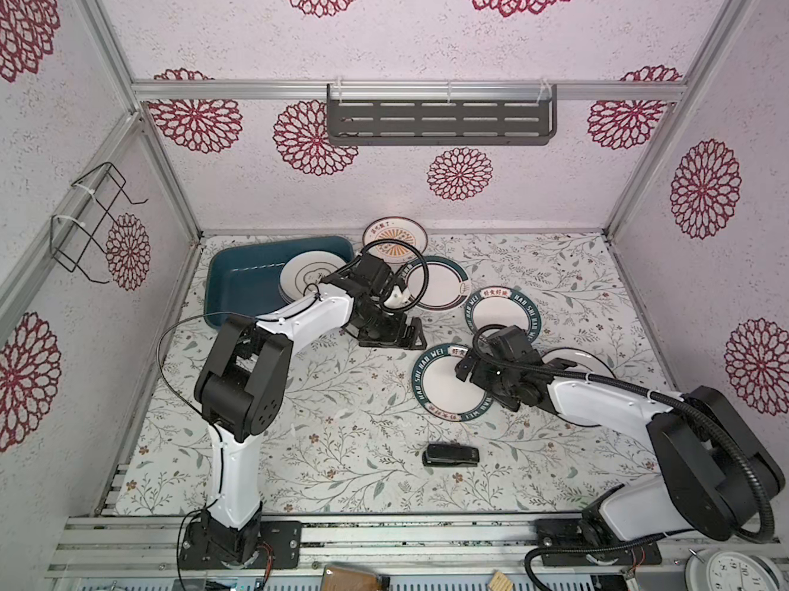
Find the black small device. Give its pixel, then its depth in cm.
(435, 454), 81.8 cm
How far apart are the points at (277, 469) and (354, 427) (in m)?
0.165
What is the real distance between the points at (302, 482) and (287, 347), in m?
0.425
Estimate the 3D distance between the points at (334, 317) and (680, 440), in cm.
46.2
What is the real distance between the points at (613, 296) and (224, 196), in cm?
104.2
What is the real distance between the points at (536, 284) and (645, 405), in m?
0.644
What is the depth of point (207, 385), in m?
0.536
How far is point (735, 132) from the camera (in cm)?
85.3
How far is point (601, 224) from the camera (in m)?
1.292
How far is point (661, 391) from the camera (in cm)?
51.9
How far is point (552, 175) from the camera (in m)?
1.165
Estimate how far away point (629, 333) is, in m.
1.039
